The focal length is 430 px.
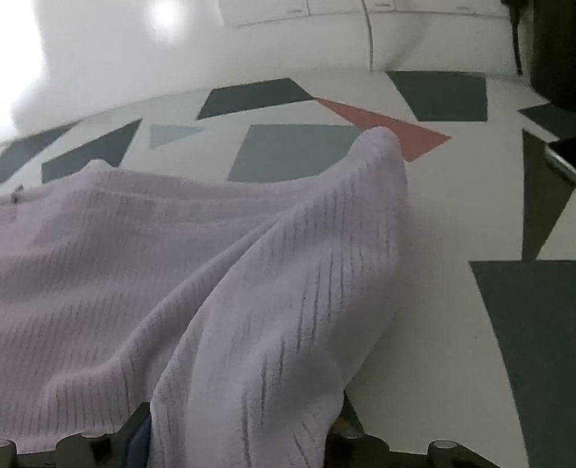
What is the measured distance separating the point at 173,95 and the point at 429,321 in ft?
1.217

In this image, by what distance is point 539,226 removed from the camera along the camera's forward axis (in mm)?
234

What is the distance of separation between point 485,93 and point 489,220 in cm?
19.4

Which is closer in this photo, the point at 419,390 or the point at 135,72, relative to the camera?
the point at 419,390

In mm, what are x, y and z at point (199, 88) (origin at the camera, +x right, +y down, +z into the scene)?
(-89, -160, 451)

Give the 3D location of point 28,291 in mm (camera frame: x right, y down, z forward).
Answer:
(-117, 22, 173)

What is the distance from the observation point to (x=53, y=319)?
0.159m

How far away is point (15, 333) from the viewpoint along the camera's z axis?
15.3cm

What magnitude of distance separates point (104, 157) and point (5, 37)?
22.7 cm

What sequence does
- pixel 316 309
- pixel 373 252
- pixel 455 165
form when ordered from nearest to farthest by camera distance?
pixel 316 309, pixel 373 252, pixel 455 165

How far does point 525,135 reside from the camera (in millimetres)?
311

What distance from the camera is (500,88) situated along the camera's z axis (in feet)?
1.244

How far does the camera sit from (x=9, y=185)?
37.4cm

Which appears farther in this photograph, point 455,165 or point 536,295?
point 455,165

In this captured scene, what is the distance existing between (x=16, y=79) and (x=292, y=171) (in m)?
0.373

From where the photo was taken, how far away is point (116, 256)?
19.0cm

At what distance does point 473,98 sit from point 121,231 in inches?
12.76

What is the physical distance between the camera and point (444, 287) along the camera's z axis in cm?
20.9

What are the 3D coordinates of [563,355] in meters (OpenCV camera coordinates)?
(0.132, 0.048, 0.171)

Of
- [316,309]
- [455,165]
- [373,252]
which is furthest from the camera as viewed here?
[455,165]

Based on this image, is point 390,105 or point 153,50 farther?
point 153,50

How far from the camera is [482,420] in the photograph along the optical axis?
0.508 feet

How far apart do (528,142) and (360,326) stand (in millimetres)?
262
